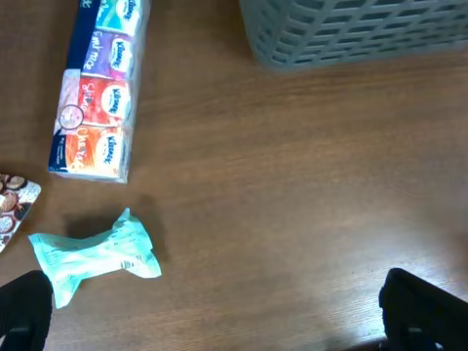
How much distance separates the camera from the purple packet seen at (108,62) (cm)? 34.4 cm
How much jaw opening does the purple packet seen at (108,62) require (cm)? 4.8 cm
